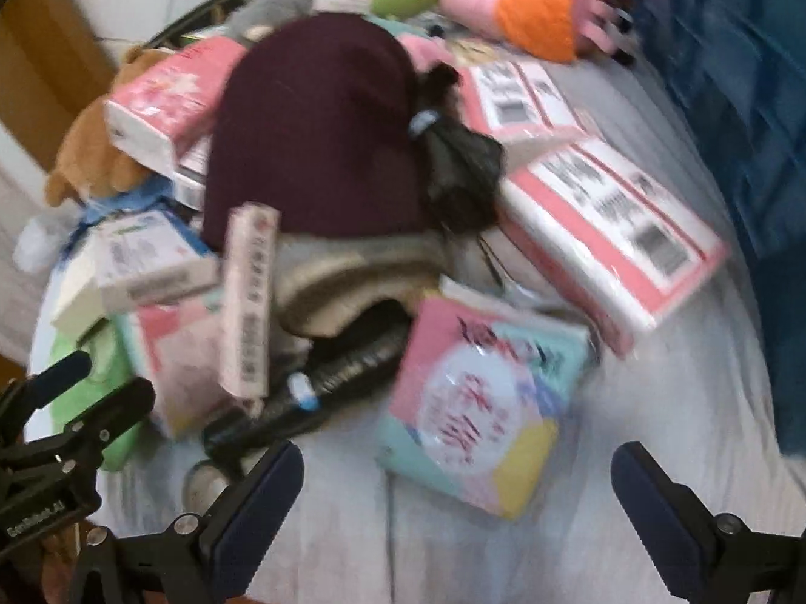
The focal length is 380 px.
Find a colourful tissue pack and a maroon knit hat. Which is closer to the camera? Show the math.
Colourful tissue pack: pixel (483, 387), depth ~ 14.3 cm
Maroon knit hat: pixel (312, 137), depth ~ 16.4 cm
Compare the depths: 14.3 < 16.4
Closer: colourful tissue pack
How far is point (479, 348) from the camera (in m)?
0.147
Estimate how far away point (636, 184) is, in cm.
18.5
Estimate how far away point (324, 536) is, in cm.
17.8
